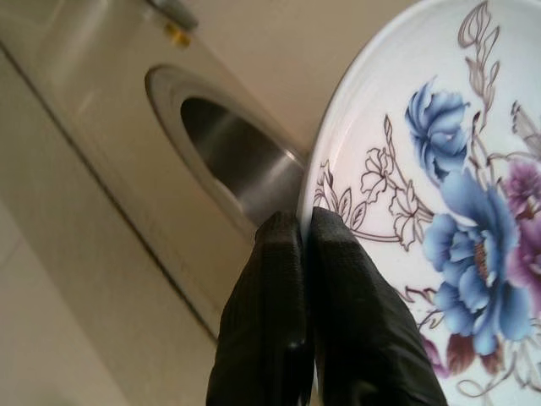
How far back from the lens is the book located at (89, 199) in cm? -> no book in view
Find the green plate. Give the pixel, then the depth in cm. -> not found
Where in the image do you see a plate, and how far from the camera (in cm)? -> (439, 211), 13 cm
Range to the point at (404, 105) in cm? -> 12
